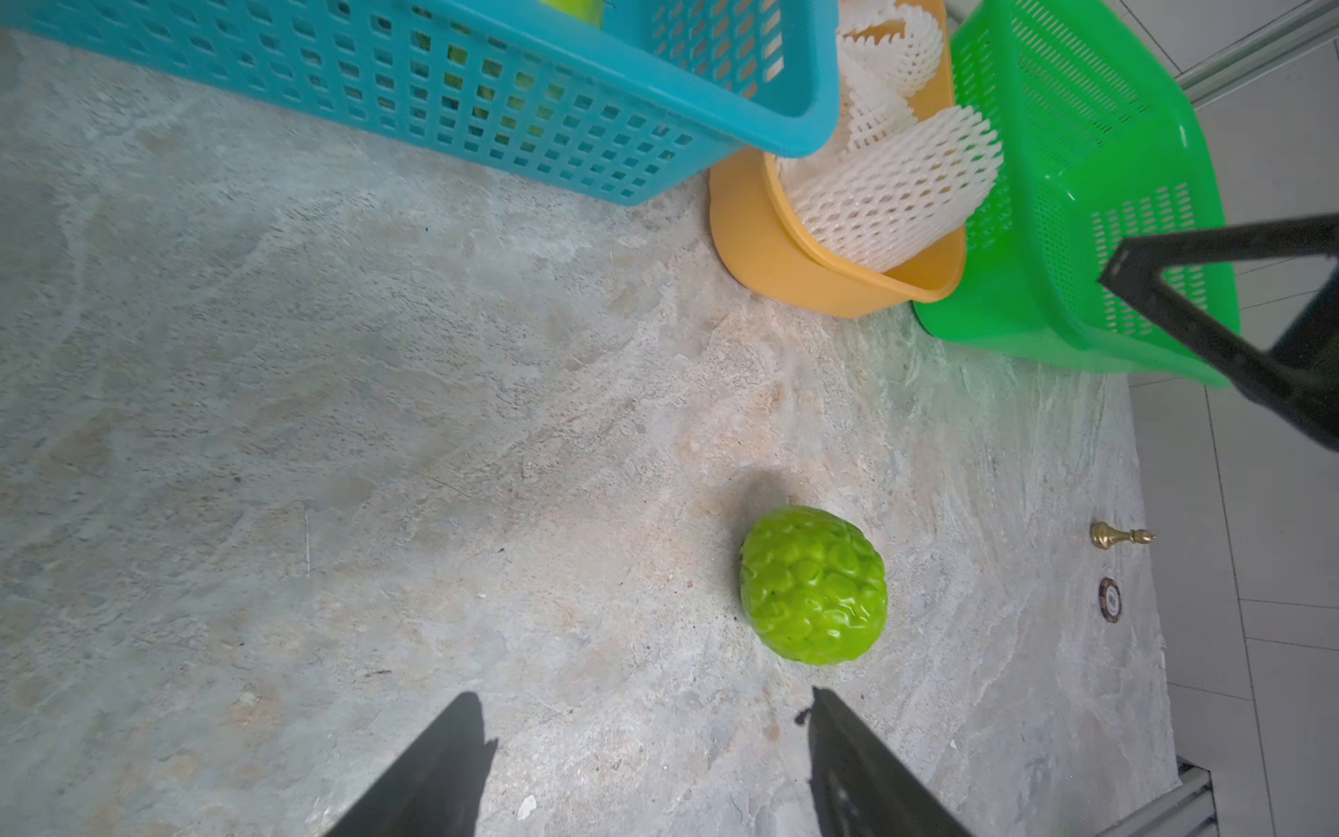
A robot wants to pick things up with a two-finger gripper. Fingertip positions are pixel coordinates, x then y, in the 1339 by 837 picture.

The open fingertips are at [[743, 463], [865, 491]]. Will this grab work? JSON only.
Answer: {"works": false, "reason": "misses"}

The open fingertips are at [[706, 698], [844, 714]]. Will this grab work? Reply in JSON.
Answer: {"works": false, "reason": "misses"}

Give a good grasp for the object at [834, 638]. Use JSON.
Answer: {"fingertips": [[807, 684], [810, 488]]}

